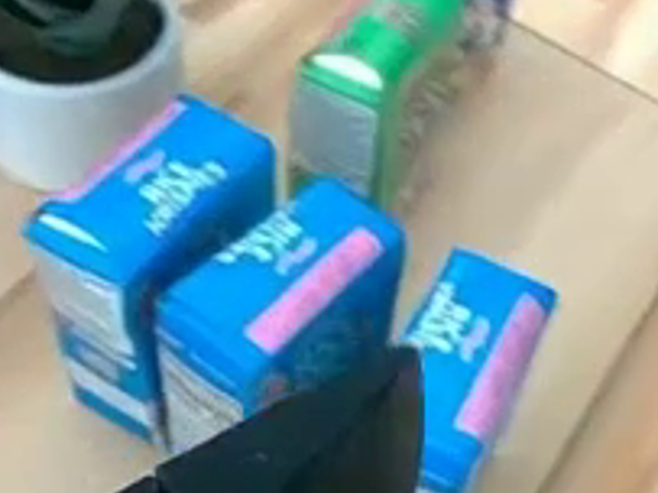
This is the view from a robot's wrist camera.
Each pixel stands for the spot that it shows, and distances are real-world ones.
Tell me the distance between the point at (656, 196) and the point at (89, 154). -> 28.6 cm
Tell me the distance between the point at (92, 280) and the point at (413, 115). -> 15.6 cm
Tell me the distance between the point at (293, 47) and the point at (549, 293). -> 34.0 cm
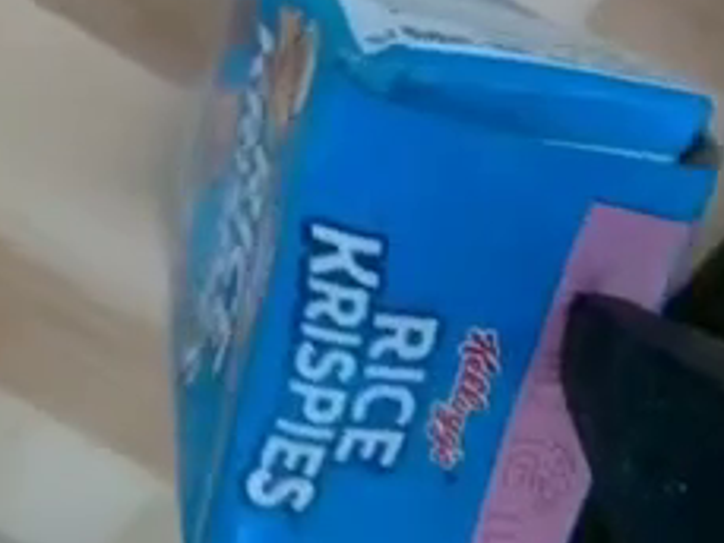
Tell me the distance between the point at (267, 269) and the point at (460, 206). -> 2.0 cm
Tell me the distance between the point at (535, 389) and the point at (153, 83). -> 12.7 cm
Tell me the distance between the point at (292, 481) and the point at (441, 317). -> 2.4 cm
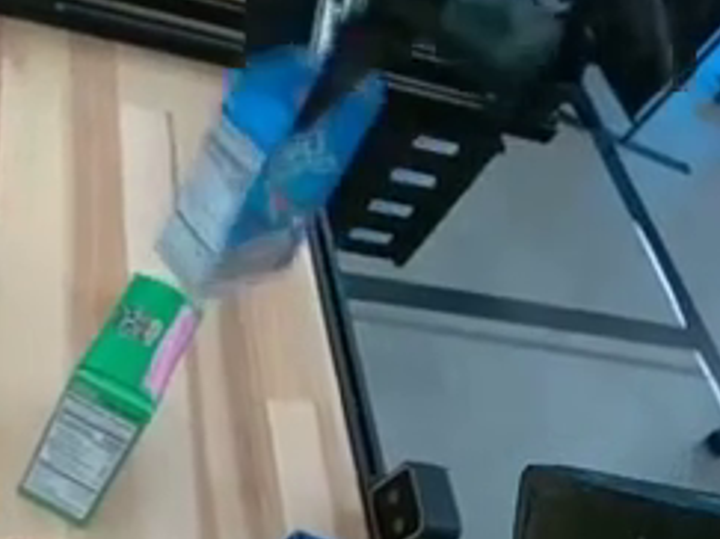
Tell me the distance between the point at (662, 336) and the point at (682, 193). -> 63.5 cm
Tell me the distance between the point at (620, 345) and the point at (226, 63). -> 181.2 cm
Tell me the distance between the point at (674, 324) and the point at (558, 211). -> 40.4 cm
